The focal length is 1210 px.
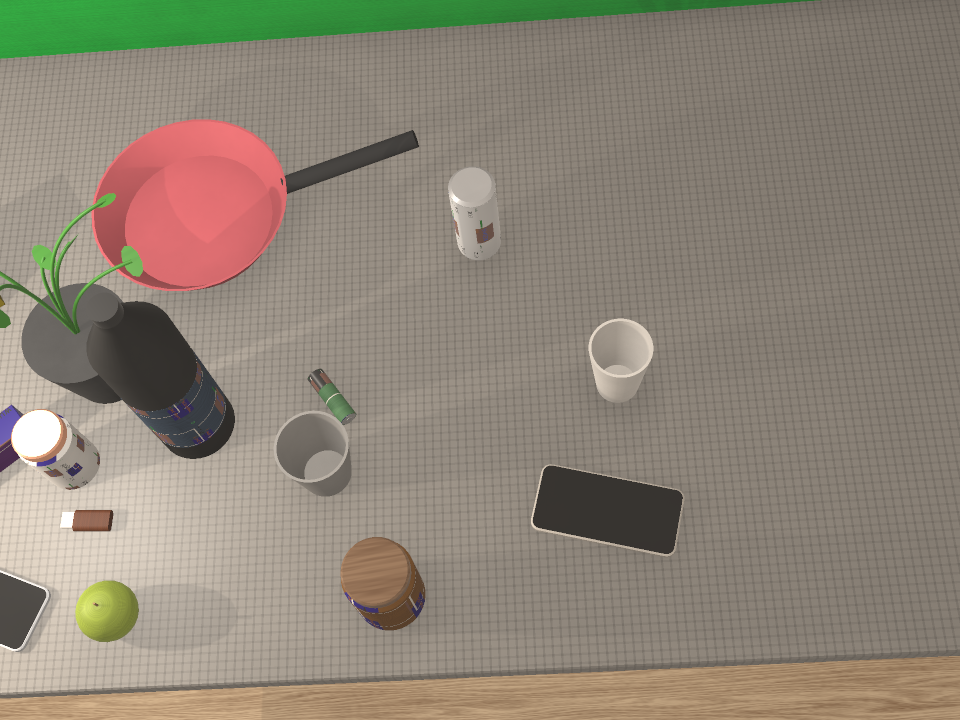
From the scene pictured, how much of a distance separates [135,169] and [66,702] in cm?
110.7

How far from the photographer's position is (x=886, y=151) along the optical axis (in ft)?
4.85

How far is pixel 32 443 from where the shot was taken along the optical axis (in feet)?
4.20

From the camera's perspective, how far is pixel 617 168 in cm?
149.3

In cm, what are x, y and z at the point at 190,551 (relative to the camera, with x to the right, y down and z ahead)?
(-32.1, 21.2, 133.8)

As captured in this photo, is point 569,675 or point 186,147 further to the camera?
point 569,675

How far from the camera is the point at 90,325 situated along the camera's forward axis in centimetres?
133.3

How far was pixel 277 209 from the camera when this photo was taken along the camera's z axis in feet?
4.84

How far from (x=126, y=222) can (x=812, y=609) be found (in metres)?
0.93

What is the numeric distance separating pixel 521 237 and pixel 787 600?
0.52 meters

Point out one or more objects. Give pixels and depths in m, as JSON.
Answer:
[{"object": "pan", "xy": [205, 200], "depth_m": 1.511}, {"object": "phone", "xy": [608, 510], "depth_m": 1.316}]

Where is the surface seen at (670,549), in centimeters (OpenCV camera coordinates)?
(20.4, 20.3, 129.4)

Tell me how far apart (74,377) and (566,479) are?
21.57 inches

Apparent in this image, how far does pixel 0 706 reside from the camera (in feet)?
7.08

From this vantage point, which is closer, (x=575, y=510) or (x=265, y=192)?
(x=575, y=510)

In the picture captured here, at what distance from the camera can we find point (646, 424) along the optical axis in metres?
1.36

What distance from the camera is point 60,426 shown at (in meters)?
1.29

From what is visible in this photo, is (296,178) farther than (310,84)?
No
